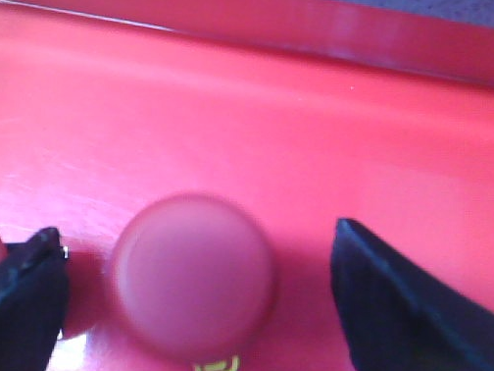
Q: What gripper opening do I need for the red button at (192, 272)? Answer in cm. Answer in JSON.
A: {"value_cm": 3.6}
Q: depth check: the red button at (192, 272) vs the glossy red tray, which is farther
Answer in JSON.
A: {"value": "glossy red tray"}
